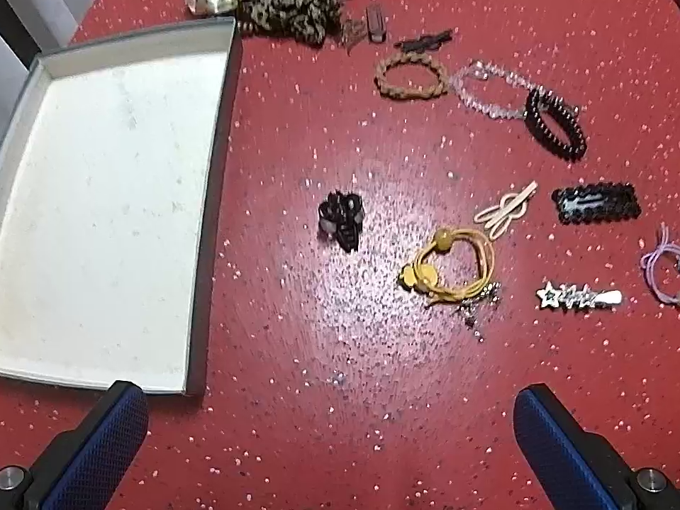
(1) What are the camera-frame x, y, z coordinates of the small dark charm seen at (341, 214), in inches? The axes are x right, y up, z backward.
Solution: (0.4, 1.1, -10.6)
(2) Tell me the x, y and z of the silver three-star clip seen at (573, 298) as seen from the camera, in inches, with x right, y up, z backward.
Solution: (6.5, -1.0, -10.2)
